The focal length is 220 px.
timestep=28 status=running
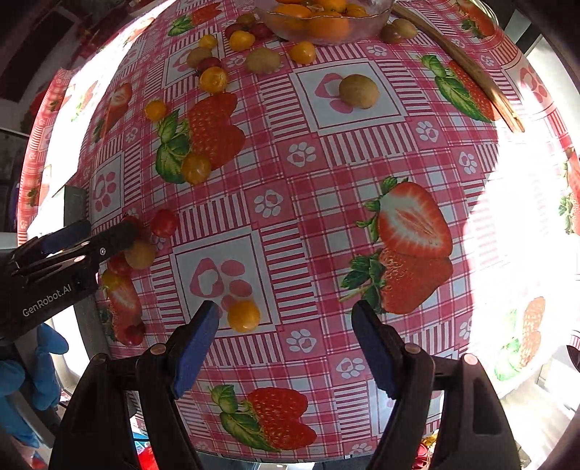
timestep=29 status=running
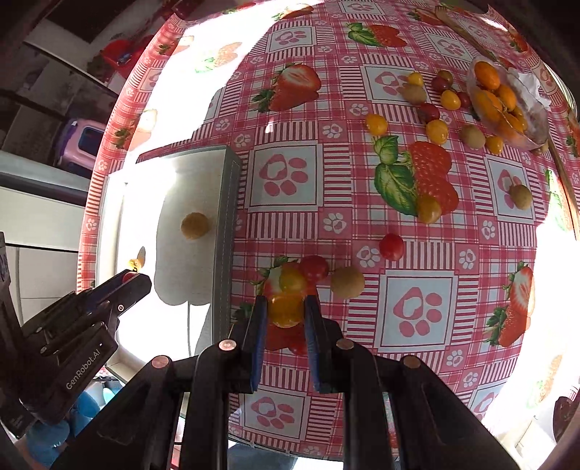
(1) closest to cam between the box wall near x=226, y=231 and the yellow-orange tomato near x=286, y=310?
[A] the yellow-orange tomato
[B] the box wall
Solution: A
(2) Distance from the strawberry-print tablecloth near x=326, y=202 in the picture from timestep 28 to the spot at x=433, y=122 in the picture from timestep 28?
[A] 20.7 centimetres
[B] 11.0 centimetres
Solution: B
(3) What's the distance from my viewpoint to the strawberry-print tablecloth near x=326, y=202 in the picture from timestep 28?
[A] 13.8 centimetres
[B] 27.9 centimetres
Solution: A
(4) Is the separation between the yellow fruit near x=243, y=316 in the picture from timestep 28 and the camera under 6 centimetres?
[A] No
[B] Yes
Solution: A
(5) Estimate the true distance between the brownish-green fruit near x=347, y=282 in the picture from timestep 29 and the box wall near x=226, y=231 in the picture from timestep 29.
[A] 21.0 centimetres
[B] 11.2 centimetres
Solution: B
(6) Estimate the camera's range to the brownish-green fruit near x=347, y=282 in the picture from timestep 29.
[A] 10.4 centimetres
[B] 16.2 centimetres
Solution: B
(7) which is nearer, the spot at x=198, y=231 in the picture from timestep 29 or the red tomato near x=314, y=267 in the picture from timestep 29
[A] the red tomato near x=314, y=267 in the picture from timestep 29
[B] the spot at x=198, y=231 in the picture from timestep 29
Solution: A
